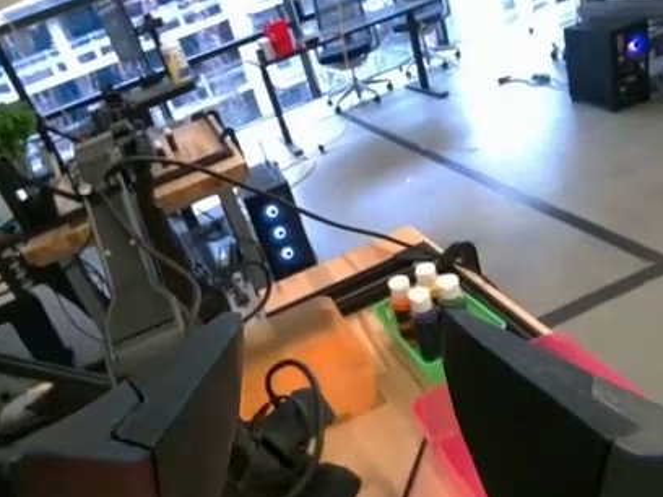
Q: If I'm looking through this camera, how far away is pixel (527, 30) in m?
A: 4.96 meters.
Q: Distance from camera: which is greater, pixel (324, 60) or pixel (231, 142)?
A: Pixel (324, 60).
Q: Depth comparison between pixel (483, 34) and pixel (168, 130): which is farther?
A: Pixel (483, 34).
